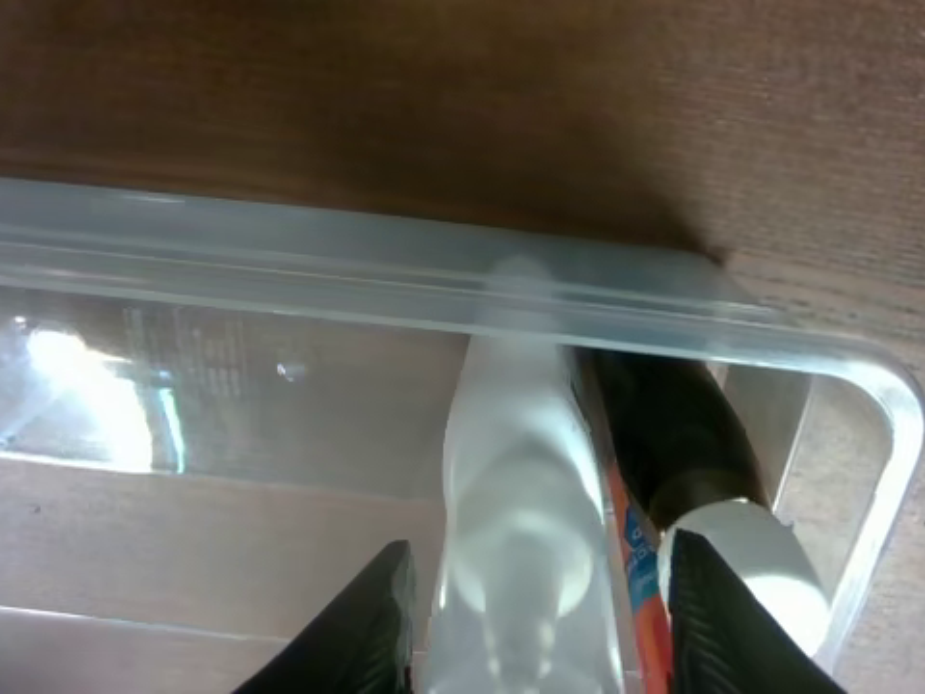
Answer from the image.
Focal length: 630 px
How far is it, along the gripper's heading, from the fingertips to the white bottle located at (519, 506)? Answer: 16 millimetres in the pointing direction.
